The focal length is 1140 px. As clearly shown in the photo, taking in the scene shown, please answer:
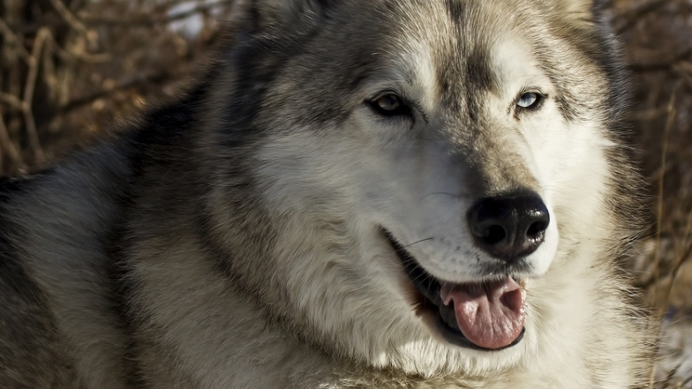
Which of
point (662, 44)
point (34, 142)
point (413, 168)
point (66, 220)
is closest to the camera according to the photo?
point (413, 168)

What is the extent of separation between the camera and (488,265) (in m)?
2.24

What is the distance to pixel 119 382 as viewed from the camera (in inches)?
104

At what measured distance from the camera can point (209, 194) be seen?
2589 millimetres

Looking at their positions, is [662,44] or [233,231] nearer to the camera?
[233,231]

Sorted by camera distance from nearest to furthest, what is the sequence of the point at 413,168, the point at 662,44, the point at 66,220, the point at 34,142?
the point at 413,168, the point at 66,220, the point at 34,142, the point at 662,44

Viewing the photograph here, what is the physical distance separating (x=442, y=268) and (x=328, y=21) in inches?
29.6

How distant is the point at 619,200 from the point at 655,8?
4.16 metres

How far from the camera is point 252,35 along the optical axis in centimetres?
275

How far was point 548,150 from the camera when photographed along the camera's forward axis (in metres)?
2.50

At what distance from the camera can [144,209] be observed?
2.74 meters

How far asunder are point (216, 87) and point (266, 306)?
23.1 inches

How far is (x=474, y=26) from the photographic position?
2566 millimetres

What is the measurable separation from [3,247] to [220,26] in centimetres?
332

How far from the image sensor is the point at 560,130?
2.56 meters

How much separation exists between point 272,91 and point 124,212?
54 cm

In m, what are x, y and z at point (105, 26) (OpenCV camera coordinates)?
(-1.48, -1.04, 6.90)

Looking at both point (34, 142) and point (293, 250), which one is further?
point (34, 142)

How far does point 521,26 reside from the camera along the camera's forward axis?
263 centimetres

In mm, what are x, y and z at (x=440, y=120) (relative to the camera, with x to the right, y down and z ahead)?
(191, -155, 2444)

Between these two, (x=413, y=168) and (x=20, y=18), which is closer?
(x=413, y=168)

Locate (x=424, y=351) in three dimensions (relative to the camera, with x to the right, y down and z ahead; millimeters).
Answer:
(163, 333, 2446)

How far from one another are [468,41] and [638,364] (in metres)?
0.99
